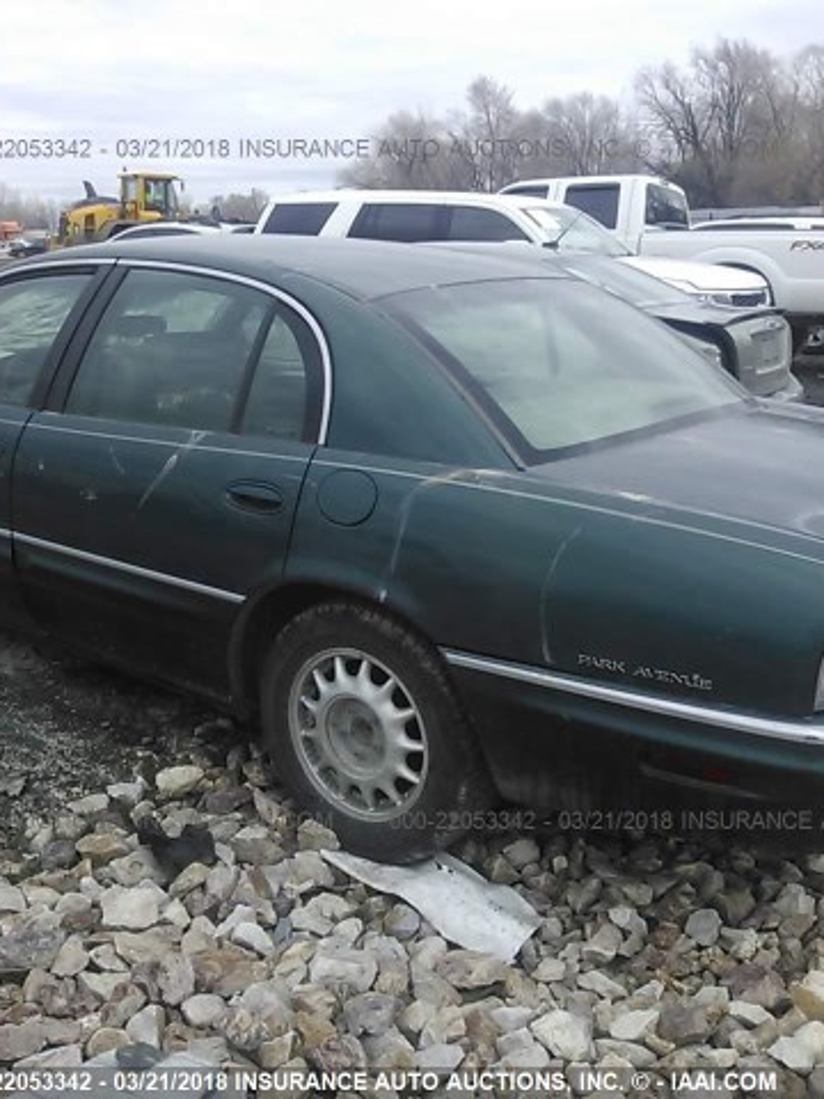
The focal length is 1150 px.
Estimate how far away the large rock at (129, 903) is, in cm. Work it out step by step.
Endpoints: (100, 900), (166, 900)
Real span: about 16.5 cm
Span in the image = 166 - 100 = 66 px
Depth = focal length * real span / span in the image = 1150 * 16.5 / 66 = 287.5 cm
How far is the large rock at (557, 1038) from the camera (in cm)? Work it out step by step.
Endpoints: (531, 1032), (591, 1032)
Real span: about 12.7 cm
Span in the image = 591 - 531 = 60 px
Depth = focal length * real span / span in the image = 1150 * 12.7 / 60 = 243.4 cm
